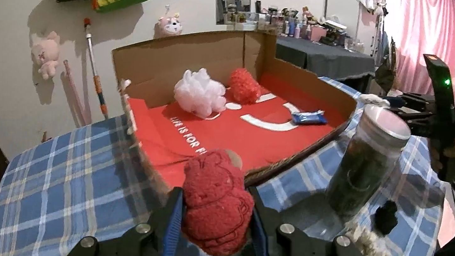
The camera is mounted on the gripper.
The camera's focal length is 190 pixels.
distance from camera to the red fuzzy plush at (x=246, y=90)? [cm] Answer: 37.4 centimetres.
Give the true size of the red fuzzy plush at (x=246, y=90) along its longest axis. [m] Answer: Approximately 0.078 metres.
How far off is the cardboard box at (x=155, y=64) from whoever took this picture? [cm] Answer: 32.9 centimetres.
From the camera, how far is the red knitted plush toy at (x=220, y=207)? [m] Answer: 0.095 metres.
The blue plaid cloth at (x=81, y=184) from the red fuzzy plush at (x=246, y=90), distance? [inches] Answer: The distance is about 13.3 inches.
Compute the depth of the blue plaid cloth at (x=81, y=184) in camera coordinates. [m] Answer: 0.224 metres from the camera.
